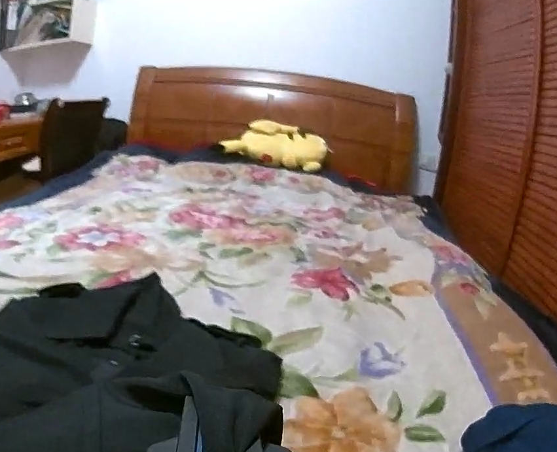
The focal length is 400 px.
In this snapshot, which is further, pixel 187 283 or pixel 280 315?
pixel 187 283

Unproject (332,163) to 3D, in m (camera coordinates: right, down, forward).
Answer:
(0.264, -0.307, 1.949)

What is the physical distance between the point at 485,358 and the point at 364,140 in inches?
60.81

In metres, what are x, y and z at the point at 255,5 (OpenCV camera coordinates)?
(-0.073, -1.186, 1.924)

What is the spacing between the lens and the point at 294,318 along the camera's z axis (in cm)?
63.1

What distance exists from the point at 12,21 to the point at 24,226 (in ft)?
5.656

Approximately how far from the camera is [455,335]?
0.605 m

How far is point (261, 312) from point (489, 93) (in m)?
1.191

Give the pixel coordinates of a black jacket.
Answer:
(70,368)

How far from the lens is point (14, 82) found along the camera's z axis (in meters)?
2.007

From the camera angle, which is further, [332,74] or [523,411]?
[332,74]

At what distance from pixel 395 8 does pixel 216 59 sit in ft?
3.245

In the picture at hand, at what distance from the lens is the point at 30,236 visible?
84.9 centimetres

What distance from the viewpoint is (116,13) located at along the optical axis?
6.432 feet

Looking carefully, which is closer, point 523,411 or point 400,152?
point 523,411

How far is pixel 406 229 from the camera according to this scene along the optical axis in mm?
1195

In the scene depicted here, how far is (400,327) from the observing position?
645mm

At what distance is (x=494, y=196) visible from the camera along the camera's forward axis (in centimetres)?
115.8
